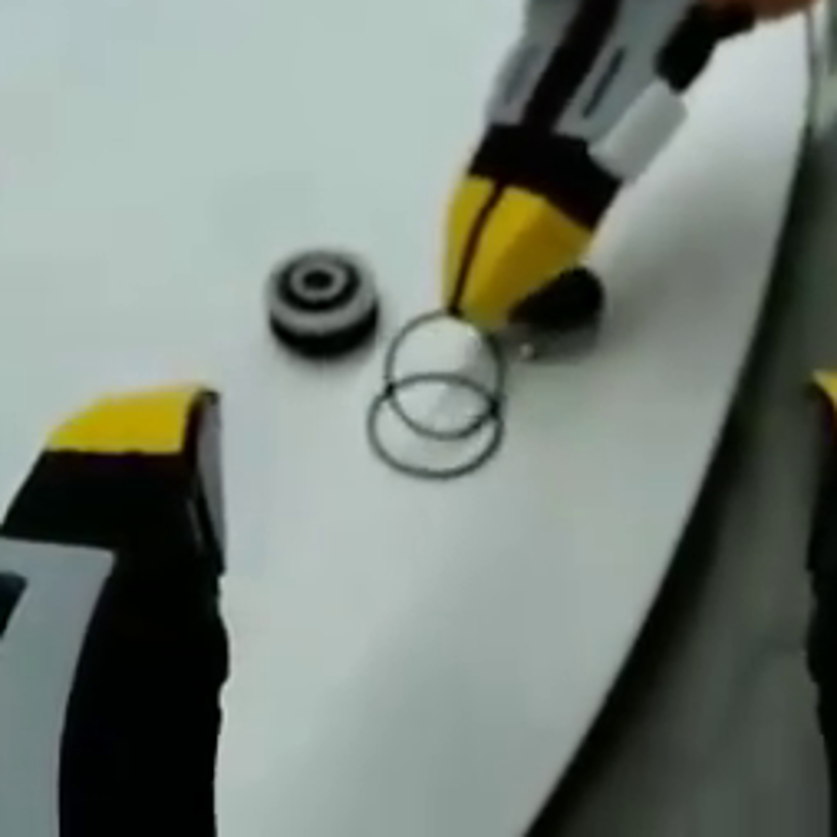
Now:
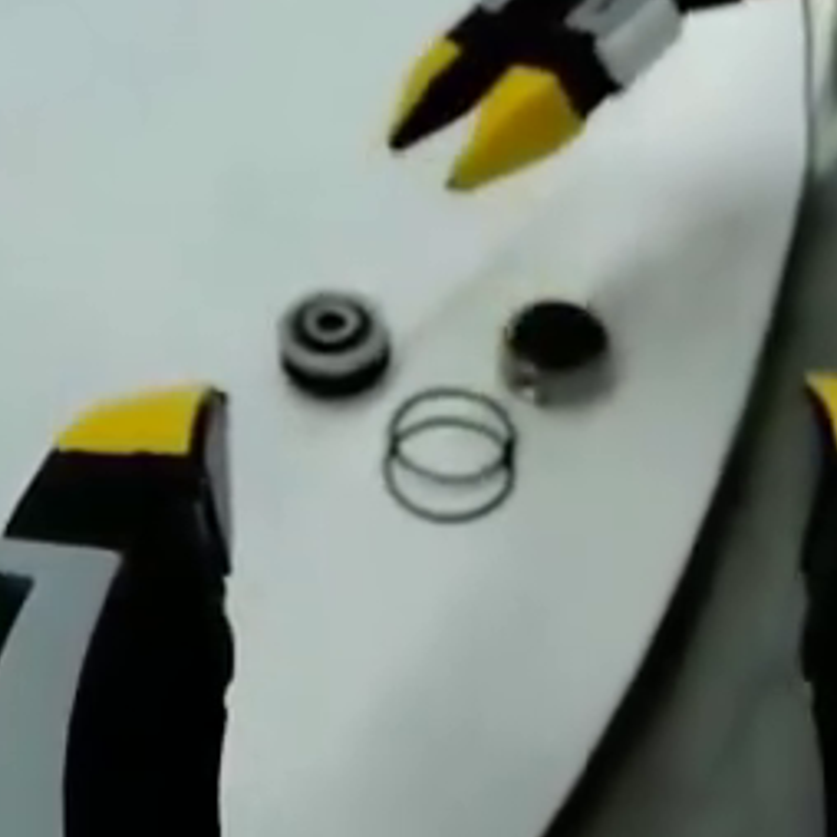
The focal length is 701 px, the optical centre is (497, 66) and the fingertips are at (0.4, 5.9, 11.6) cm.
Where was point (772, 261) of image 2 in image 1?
[770, 224]
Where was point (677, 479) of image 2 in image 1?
[673, 440]
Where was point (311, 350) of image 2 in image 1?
[298, 309]
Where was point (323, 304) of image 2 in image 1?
[310, 263]
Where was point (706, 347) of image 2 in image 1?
[702, 305]
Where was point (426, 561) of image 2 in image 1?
[413, 520]
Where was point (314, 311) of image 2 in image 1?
[301, 270]
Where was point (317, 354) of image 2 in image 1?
[304, 313]
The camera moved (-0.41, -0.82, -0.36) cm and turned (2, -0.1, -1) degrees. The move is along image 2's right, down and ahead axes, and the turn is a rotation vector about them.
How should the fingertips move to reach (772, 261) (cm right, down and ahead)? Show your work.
Same point in image 1: (770, 224)
Lens distortion: too large to triangulate
Estimated depth ≈ 31.3 cm
Right of the camera ≈ 13.4 cm
Down from the camera ≈ 9.5 cm
Offset = (right, down, depth) - fingertips = (13.4, 9.5, 31.3) - (0.4, 5.9, 11.6) = (13.0, 3.6, 19.7) cm
Is that point where the fingertips would close? no
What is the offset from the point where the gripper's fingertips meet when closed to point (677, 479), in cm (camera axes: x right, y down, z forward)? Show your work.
Same point in image 1: (673, 440)
Lens distortion: too large to triangulate
Estimated depth ≈ 20.6 cm
Right of the camera ≈ 6.2 cm
Down from the camera ≈ 14.3 cm
Offset = (right, down, depth) - fingertips = (6.2, 14.3, 20.6) - (0.4, 5.9, 11.6) = (5.8, 8.4, 9.0) cm
Is that point where the fingertips would close? no
